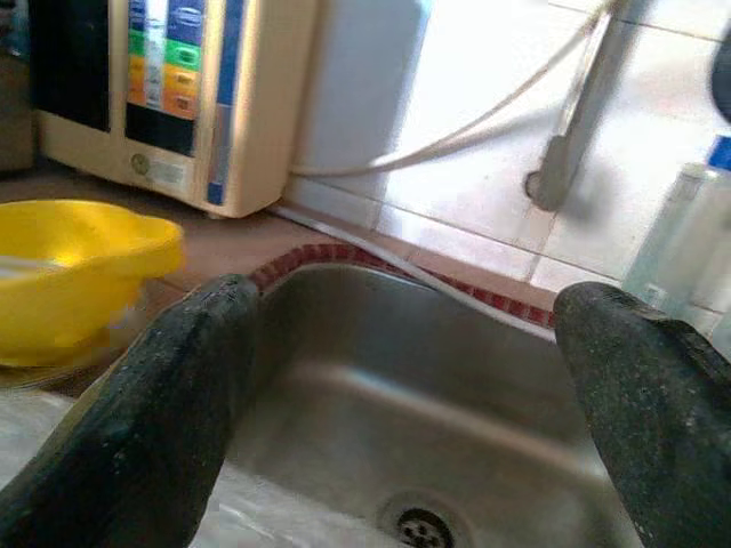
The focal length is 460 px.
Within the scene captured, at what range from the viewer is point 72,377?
0.21m

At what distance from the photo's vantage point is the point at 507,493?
1.425 feet

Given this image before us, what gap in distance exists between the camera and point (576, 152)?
0.46m

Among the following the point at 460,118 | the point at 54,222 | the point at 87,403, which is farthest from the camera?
the point at 460,118

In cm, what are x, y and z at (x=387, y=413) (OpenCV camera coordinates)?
(2.9, 16.0, 48.9)

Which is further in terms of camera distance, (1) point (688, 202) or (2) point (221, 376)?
(1) point (688, 202)

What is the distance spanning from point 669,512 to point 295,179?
20.80 inches

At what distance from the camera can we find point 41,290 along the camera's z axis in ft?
0.61

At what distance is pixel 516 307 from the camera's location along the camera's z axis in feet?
1.50

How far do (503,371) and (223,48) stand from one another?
394mm

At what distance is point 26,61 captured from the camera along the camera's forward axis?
0.40 metres

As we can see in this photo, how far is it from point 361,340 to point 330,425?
0.09 m

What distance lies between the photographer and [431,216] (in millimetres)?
528

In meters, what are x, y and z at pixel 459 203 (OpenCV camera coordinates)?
(0.112, -0.070, 0.515)

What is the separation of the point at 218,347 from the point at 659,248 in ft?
1.53

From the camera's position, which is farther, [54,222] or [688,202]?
[688,202]

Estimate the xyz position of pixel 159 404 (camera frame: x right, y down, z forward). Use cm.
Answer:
(-2.7, 1.9, 6.1)

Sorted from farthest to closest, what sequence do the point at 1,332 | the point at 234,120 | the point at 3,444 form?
the point at 234,120 > the point at 1,332 > the point at 3,444

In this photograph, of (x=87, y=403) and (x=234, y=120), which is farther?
(x=234, y=120)

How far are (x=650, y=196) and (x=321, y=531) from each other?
1.525 ft

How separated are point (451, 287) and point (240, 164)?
0.23 metres

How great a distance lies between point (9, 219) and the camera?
25.0 cm

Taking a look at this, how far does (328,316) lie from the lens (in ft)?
1.58
